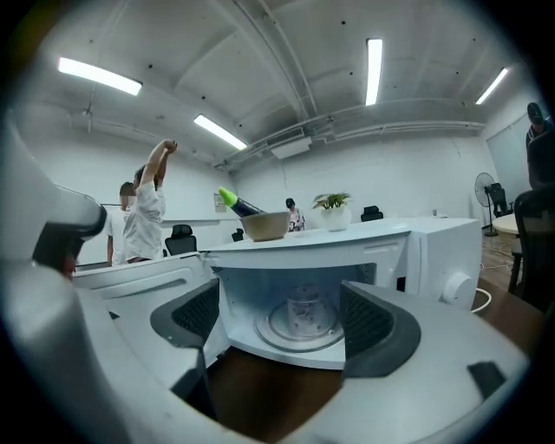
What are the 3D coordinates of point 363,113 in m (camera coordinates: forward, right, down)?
(2.472, 2.238, -2.782)

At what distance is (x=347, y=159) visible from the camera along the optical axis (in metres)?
2.988

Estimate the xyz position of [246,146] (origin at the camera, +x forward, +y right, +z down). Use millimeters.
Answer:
(2707, -703, -1679)

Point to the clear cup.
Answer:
(305, 312)

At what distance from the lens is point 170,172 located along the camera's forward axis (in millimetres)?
2537

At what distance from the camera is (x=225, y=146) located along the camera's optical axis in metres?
3.292

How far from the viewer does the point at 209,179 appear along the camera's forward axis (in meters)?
3.590

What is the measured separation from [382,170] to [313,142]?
1.999 meters

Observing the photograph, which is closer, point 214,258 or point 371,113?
point 214,258

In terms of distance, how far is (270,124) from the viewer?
9.516 feet

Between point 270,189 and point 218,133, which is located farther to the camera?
point 270,189

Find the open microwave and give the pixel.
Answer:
(438,247)

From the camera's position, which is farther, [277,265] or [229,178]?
[229,178]

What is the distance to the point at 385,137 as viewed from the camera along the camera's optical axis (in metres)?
2.470

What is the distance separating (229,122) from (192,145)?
1068 mm

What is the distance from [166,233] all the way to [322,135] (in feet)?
13.814

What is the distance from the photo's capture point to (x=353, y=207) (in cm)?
298.4

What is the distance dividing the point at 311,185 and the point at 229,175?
2.849m

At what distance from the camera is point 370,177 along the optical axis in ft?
9.020
